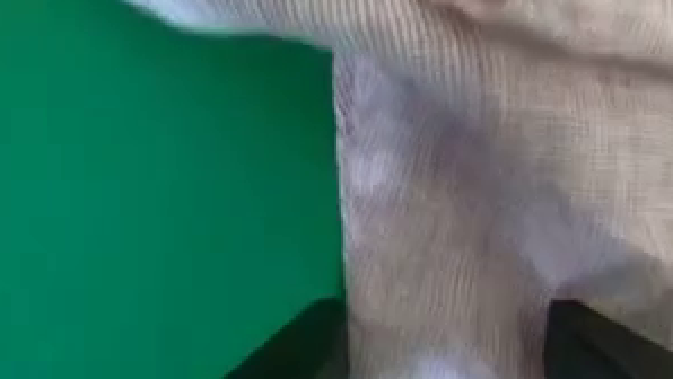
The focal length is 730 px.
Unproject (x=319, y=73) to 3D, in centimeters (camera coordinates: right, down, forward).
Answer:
(-0.2, -1.7, 11.3)

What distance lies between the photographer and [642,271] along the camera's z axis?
105mm

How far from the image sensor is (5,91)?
0.354 ft

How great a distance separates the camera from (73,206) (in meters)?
0.106

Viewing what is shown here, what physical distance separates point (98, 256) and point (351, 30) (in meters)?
0.048

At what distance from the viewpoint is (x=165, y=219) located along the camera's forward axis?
0.107 m

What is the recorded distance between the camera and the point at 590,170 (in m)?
0.104

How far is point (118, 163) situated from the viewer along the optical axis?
0.354ft

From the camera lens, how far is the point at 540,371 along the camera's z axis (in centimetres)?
10.5

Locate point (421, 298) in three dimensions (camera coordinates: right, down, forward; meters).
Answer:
(0.012, 0.016, 0.105)

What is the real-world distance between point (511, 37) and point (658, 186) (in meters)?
0.031

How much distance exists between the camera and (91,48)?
110 millimetres

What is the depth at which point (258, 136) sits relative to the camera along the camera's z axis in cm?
11.0

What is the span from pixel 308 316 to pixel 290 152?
1.02 inches

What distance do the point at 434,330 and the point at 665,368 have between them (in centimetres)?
3.4

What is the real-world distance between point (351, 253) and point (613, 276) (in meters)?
0.039

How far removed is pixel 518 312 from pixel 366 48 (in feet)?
0.145

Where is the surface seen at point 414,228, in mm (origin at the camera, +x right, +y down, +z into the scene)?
(12, 6, 107)
